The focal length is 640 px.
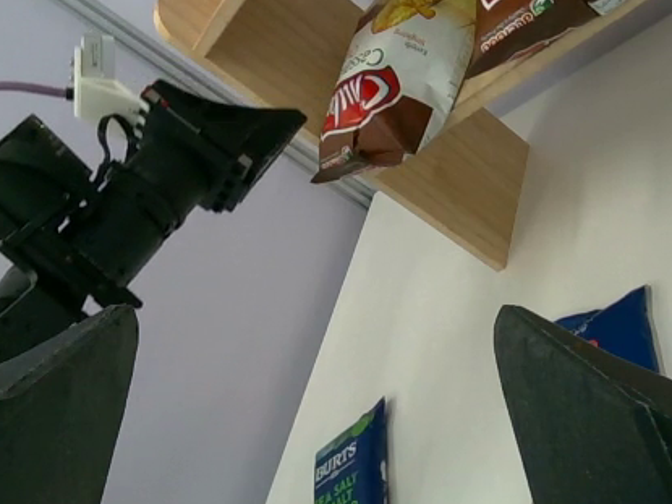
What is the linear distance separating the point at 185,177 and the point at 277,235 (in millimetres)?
695

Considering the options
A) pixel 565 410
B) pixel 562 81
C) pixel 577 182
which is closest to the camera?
pixel 565 410

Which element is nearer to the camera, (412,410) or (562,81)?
(412,410)

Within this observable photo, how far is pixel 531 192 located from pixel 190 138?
49.5cm

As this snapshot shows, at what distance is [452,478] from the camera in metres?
0.644

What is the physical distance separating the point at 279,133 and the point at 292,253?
66.2cm

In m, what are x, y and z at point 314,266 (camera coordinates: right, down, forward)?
(-0.039, 0.026, 1.158)

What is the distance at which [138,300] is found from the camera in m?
0.433

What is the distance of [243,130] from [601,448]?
1.327 ft

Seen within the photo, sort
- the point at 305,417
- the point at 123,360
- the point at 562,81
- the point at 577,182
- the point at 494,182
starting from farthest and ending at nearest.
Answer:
the point at 305,417
the point at 562,81
the point at 494,182
the point at 577,182
the point at 123,360

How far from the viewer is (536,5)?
17.00 inches

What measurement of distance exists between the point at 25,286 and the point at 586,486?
0.391 metres

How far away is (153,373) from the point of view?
3.101 ft

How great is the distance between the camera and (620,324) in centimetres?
54.6

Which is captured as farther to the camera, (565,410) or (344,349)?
(344,349)

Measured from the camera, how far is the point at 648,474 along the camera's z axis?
82 mm

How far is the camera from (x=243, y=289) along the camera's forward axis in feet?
3.496

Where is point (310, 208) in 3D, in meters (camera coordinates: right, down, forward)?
(-0.049, -0.082, 1.187)

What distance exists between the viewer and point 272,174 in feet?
3.806

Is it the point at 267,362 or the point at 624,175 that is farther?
the point at 267,362

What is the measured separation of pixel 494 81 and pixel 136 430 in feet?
2.274

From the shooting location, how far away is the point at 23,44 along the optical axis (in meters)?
0.972

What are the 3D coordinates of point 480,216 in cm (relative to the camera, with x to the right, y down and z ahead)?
(17.1, -4.3, 75.7)
